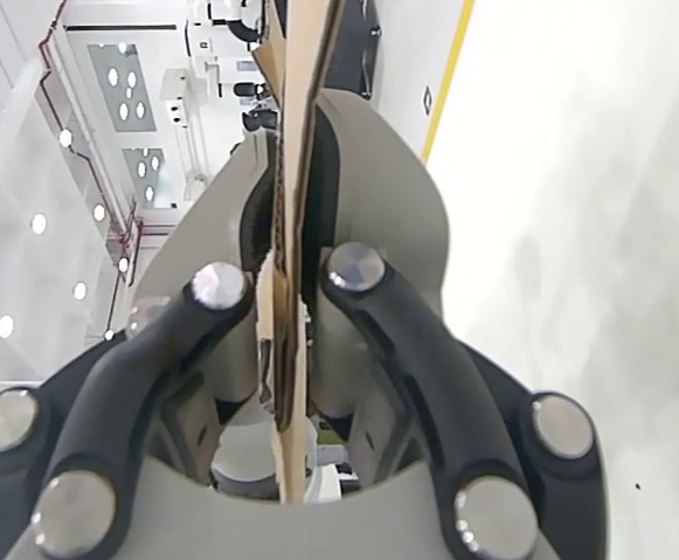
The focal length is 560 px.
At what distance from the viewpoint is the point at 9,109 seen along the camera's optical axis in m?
5.527

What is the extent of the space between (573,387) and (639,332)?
0.081m

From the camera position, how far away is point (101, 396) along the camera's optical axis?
0.075 metres

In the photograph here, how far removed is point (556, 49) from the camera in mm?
321

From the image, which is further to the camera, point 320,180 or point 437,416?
point 320,180

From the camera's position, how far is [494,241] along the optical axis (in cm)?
44.8

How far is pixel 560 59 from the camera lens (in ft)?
1.051

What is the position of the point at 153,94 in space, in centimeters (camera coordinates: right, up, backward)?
(-256.6, 248.0, -723.1)

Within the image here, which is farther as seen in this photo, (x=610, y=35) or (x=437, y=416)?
(x=610, y=35)

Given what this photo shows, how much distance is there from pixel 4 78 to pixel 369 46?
4.149 meters

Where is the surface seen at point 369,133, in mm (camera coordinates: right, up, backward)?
(6, 29, -109)

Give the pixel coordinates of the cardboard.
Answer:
(310, 27)

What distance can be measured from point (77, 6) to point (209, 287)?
832.8 cm

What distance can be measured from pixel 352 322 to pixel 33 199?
7159 mm

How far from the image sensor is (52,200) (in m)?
6.586

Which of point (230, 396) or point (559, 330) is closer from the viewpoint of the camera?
point (230, 396)

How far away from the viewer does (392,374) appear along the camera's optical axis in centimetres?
8.3

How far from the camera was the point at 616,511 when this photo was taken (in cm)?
32.3
